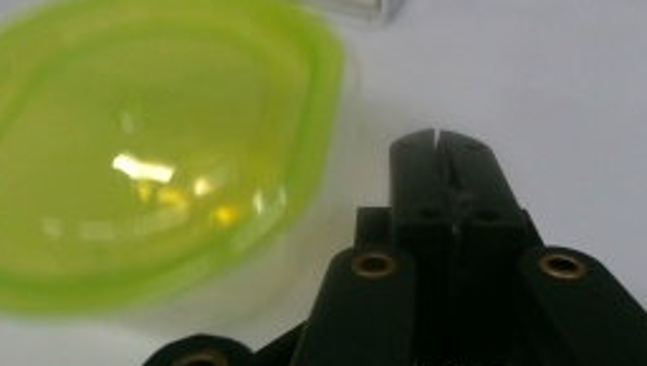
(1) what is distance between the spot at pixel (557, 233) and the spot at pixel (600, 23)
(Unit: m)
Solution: Roughly 0.107 metres in a straight line.
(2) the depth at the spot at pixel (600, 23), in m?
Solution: 0.221 metres.
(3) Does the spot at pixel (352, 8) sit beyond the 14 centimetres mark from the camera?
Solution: yes
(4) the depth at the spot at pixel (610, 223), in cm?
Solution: It's about 17.1 centimetres away.
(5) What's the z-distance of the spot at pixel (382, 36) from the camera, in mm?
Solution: Roughly 231 millimetres from the viewpoint.
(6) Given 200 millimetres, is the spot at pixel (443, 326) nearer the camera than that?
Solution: yes
